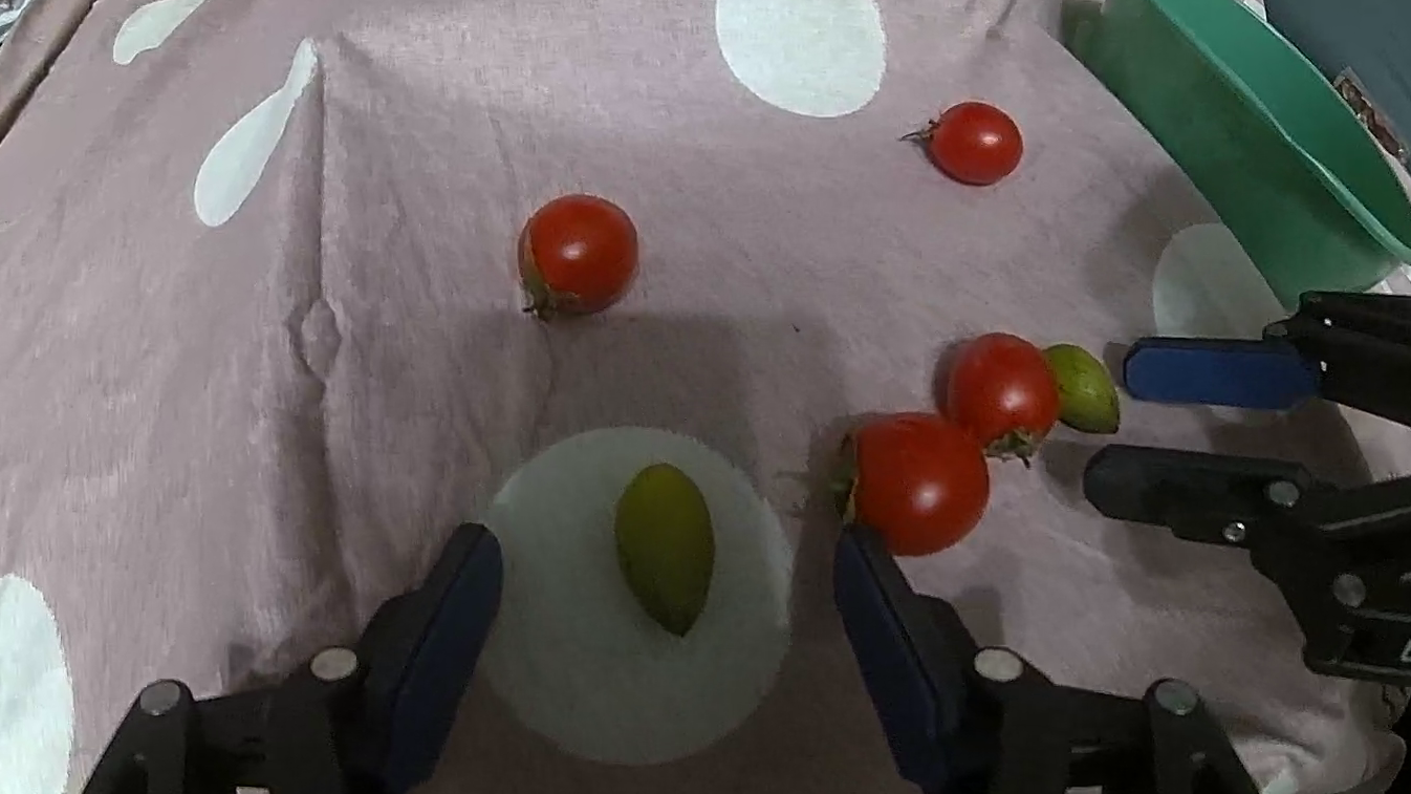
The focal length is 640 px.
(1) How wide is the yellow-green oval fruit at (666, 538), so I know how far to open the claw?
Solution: Around 0.7 inches.
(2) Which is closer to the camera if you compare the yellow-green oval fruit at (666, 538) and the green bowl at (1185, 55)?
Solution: The yellow-green oval fruit.
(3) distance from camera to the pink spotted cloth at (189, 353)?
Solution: Around 5.2 inches.
